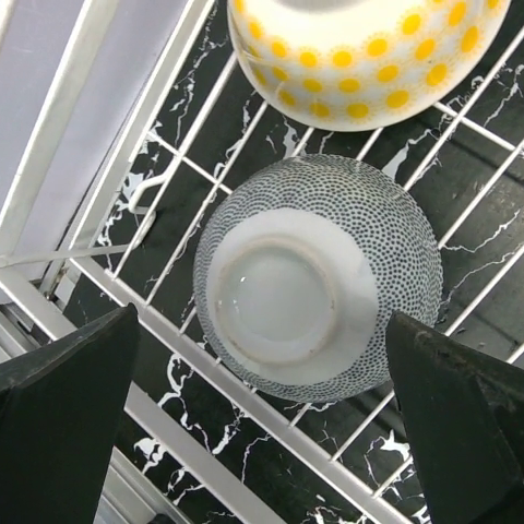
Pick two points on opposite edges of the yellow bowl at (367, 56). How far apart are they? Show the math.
Real span ≈ 9.8 cm
Edges: (241, 66), (474, 66)
Apparent span = 474 − 241 = 233 px
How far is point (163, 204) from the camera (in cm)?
28.8
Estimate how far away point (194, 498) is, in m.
0.310
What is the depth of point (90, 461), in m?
0.110
